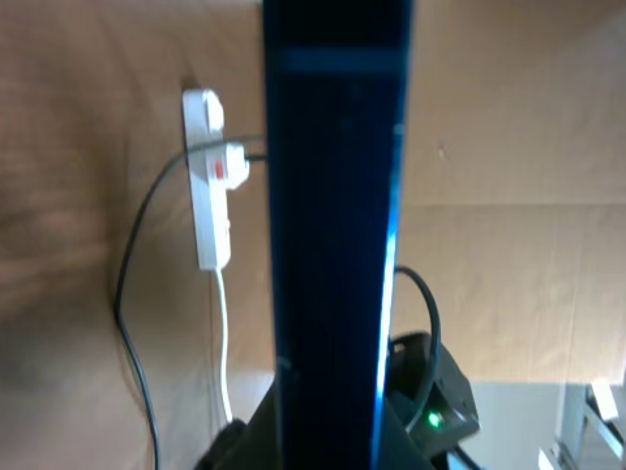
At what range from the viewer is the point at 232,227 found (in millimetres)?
666

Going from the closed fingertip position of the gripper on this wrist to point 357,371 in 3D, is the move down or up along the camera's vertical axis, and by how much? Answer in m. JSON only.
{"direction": "up", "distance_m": 0.017}

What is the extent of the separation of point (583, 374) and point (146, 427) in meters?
0.91

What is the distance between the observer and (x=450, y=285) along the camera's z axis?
0.89 metres

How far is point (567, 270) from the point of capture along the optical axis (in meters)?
0.84

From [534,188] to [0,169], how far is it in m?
0.84

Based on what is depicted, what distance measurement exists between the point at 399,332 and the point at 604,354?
0.44m

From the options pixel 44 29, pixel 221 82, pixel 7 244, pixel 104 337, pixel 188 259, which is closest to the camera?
pixel 7 244

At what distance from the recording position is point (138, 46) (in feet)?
1.24

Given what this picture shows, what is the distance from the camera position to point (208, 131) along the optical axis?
1.549 ft

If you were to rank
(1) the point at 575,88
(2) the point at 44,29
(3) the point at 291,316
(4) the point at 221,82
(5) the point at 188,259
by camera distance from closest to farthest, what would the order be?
1. (3) the point at 291,316
2. (2) the point at 44,29
3. (5) the point at 188,259
4. (4) the point at 221,82
5. (1) the point at 575,88

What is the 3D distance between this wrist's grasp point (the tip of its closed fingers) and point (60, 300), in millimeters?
246

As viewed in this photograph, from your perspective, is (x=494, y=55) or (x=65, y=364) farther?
(x=494, y=55)

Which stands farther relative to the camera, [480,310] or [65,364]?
[480,310]

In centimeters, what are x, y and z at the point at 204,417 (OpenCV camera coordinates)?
(-13.4, 22.6, 52.8)

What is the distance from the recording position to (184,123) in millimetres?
474

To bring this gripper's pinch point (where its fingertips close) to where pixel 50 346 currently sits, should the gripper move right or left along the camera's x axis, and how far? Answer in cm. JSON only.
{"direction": "left", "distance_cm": 16.6}

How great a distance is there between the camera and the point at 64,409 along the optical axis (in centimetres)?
27.9

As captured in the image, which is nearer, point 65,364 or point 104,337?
point 65,364

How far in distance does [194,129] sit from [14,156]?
24.4 centimetres

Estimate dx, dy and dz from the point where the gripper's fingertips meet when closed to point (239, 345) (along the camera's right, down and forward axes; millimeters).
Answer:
(-122, 146, 600)

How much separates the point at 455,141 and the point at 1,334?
0.77 meters

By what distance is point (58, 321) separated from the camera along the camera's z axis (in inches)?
10.79

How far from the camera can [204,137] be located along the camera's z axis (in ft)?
1.56

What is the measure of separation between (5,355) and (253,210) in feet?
1.88

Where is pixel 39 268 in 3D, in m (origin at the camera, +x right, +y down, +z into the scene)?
(-0.164, 0.020, 0.259)

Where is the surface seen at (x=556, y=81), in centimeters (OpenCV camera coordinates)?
(44.9, -28.3, 75.8)
